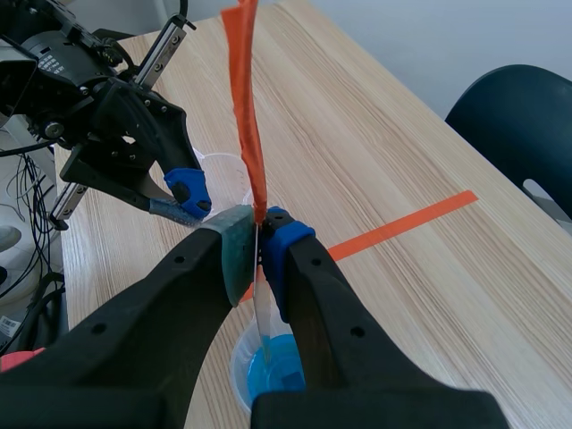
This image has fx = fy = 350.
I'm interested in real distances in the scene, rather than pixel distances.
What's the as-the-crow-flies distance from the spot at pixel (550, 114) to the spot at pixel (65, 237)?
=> 706 millimetres
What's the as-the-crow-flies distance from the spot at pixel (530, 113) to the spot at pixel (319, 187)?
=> 344 millimetres
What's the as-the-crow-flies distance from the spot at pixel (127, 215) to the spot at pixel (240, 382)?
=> 298 millimetres
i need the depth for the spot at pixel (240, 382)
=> 289 millimetres
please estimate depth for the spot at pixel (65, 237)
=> 463 millimetres
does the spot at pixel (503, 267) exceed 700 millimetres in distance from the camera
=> no
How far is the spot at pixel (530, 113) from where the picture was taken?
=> 524 millimetres
